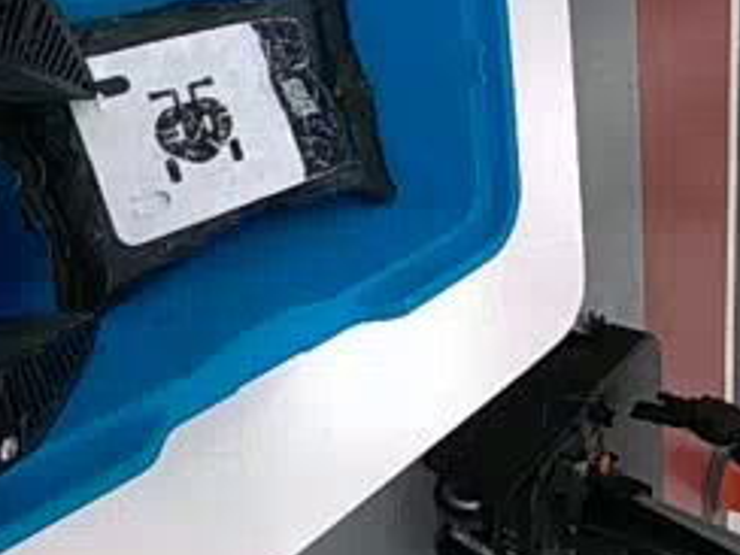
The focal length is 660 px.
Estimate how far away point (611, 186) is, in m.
2.085
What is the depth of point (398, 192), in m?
0.266
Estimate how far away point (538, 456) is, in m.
1.345
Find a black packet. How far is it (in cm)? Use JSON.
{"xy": [222, 134], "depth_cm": 21.3}
